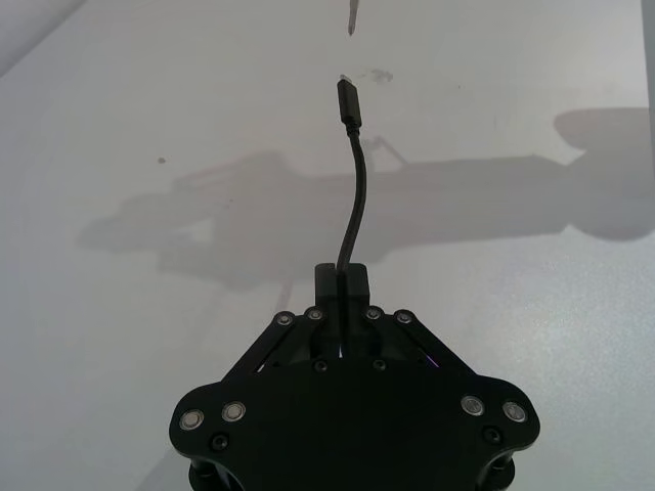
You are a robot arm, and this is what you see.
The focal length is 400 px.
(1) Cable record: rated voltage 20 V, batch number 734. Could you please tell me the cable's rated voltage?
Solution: 20 V
(2) Could you estimate how much farther the spot at pixel (394,17) is from the camera than the spot at pixel (35,452)? I need it in millimetres. Return JSON.
Solution: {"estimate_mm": 162}
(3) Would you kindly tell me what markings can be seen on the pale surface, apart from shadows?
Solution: Small dark spots and smudges
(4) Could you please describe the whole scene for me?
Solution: A black robotic gripper is holding a black cable with a connector at its end, above a pale, mostly bare surface. A large grey shadow stretches across the surface, and there are a few small marks on it. The tip of a thin, pointed object is visible at the top edge.
(5) Please compute the straight-line distance between the spot at pixel (35,452) and the plug seen at (348,101). I need it in millimetres. Return JSON.
Solution: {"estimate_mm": 253}
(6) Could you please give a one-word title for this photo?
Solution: Gripper
(7) Which is at a greater distance from the camera, the plug seen at (348,101) or the spot at pixel (225,193)? Return JSON.
Solution: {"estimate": "spot at pixel (225,193)"}
